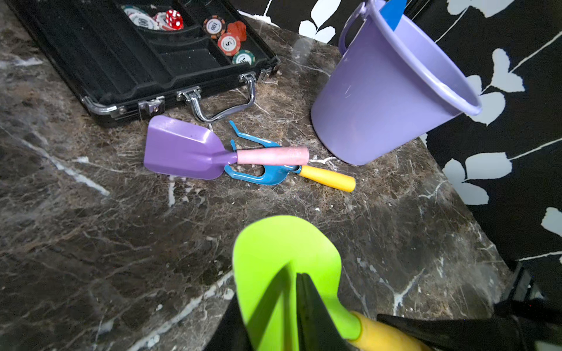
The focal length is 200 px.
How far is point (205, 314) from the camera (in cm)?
17.7
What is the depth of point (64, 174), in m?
0.177
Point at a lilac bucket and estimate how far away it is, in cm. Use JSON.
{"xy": [397, 88], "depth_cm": 23.9}
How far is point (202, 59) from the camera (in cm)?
31.5
